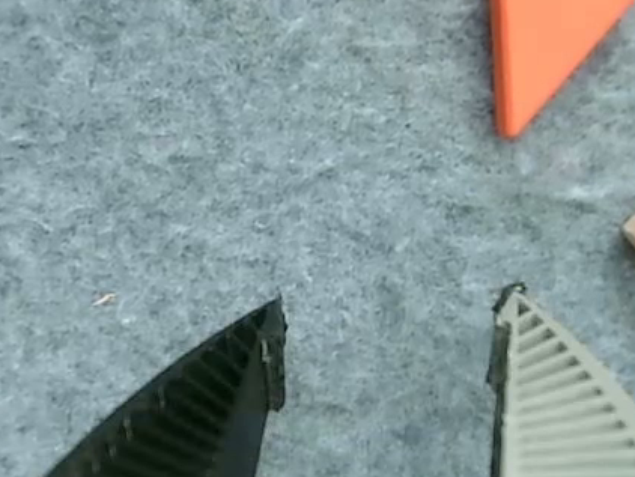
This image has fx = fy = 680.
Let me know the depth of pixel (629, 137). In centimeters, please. 13.0 cm.
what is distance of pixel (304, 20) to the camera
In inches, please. 5.0 in.
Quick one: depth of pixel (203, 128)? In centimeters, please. 13.3 cm.
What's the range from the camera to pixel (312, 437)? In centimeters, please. 14.5 cm.
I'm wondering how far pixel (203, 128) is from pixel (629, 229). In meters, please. 0.083 m.
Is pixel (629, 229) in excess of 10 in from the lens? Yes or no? No.
